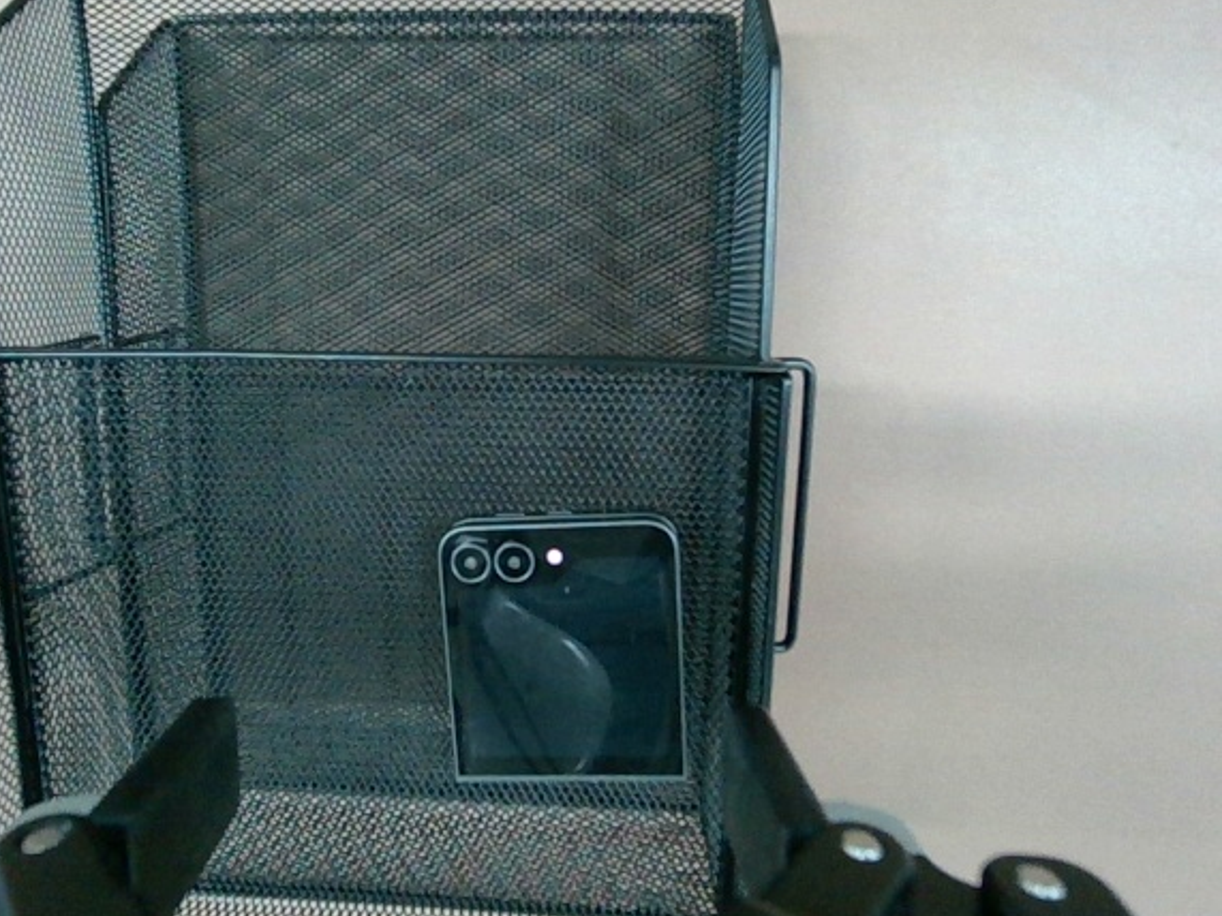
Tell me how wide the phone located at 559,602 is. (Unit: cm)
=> Just about 7.0 cm.
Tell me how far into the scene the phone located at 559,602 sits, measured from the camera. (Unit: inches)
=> About 9.7 in from the camera.
